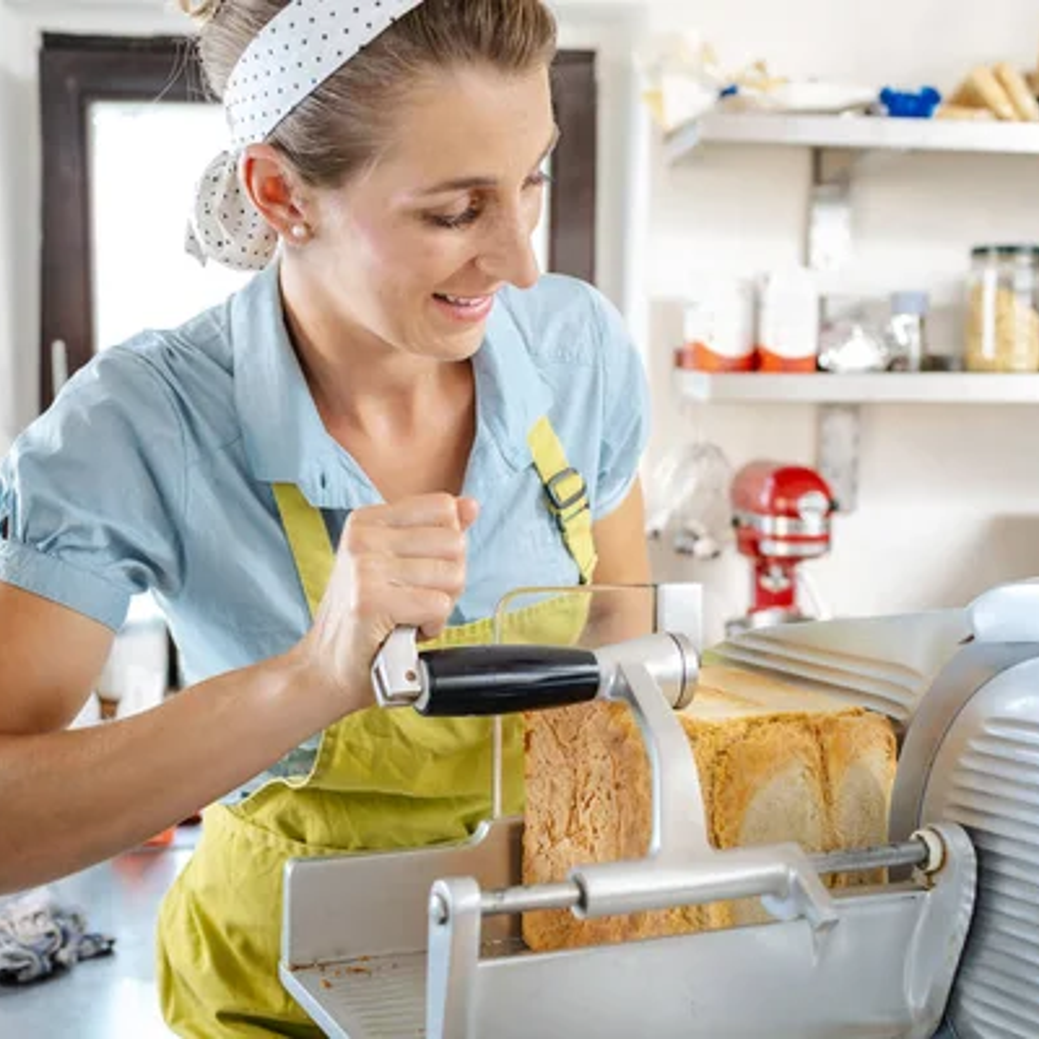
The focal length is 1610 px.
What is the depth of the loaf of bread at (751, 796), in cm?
85.7
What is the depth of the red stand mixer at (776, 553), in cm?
239.6
